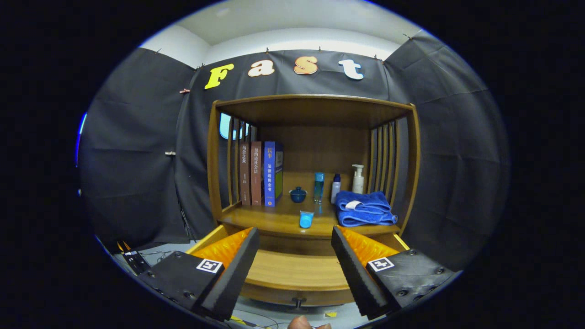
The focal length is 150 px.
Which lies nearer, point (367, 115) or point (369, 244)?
point (369, 244)

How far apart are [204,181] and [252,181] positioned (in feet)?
2.620

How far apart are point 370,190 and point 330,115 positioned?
0.413 m

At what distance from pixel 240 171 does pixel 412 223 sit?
107.0cm

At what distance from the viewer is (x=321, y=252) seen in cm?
36.0

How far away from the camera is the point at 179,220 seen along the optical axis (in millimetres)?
1009

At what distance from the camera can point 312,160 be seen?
672 millimetres

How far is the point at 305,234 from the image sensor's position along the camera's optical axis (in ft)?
1.132

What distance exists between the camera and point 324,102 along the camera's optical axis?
0.327 meters

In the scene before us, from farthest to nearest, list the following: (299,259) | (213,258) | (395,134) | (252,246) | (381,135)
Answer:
(381,135) > (395,134) > (299,259) > (252,246) > (213,258)

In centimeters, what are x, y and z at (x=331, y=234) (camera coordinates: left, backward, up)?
(-9.0, -34.3, -18.6)

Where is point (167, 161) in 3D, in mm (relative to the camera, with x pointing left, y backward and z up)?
(1093, -927, 93)

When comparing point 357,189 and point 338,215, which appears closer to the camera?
point 338,215

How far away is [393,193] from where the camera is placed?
1.313ft

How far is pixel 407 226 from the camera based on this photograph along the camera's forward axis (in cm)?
73.6

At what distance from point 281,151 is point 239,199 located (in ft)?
0.939

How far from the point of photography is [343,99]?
0.298 m
